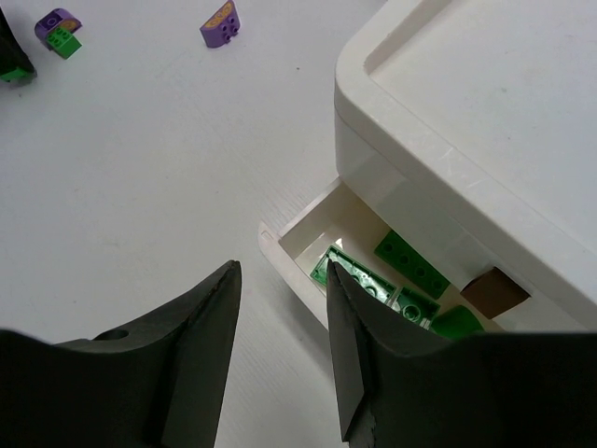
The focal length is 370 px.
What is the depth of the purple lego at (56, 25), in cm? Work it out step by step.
True size ≈ 6.1 cm
Endpoints: (39, 39), (72, 14)
Size in pixels = √((72 - 39)² + (39 - 14)²) = 41 px
Depth = focal length × true size / size in pixels = 370 × 6.1 / 41 = 55.0 cm
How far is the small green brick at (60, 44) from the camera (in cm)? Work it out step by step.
True size ≈ 3.4 cm
Endpoints: (55, 50), (71, 34)
Size in pixels = √((71 - 55)² + (50 - 34)²) = 23 px
Depth = focal length × true size / size in pixels = 370 × 3.4 / 23 = 54.7 cm
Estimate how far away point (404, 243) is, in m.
0.301
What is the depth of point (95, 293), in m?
0.421
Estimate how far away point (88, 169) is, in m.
0.476
